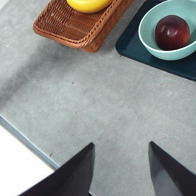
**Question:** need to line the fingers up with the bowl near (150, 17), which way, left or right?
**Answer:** Right

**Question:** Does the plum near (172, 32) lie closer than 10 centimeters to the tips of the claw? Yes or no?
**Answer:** No

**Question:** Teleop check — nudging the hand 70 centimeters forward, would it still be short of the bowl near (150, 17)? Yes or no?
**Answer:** No

